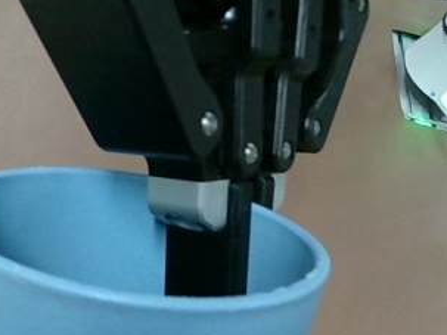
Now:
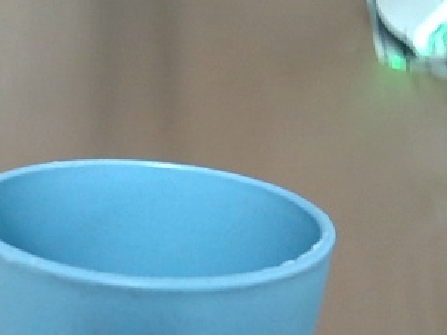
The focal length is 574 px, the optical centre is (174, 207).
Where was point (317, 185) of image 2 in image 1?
[334, 249]
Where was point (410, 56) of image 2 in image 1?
[437, 117]
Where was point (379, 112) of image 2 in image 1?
[402, 175]
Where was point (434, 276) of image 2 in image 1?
out of view
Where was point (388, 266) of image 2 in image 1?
out of view
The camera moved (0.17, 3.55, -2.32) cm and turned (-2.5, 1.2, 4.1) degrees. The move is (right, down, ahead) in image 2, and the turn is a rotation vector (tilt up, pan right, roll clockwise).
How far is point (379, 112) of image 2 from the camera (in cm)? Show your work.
Match in image 1: (402, 175)
Lens distortion: small
Without the rotation = (402, 175) rotated by (2.5, -1.2, -4.1) degrees = (385, 134)
Parallax in y = 134 - 112 = 22 px
Pixels from centre = 134 - 207 = -73 px
Depth = (focal length × move down - pixels from centre × move ahead) / parallax = (574 × 3.55 - (-73) × (-2.32)) / 22 = (2037.7 - 169.36) / 22 = 1868.34 / 22 = 84.9 cm
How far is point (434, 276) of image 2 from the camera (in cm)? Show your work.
Match in image 1: out of view, so can't triangulate
Depth ≈ 72.6 cm
